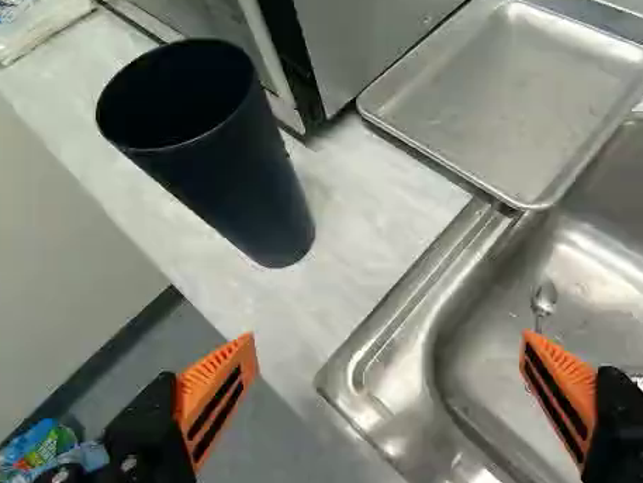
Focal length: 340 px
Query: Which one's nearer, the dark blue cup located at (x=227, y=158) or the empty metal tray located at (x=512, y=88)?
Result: The dark blue cup is nearer.
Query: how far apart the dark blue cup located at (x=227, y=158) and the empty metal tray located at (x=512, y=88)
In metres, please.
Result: 0.344m or so.
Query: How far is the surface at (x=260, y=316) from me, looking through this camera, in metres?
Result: Roughly 0.327m.
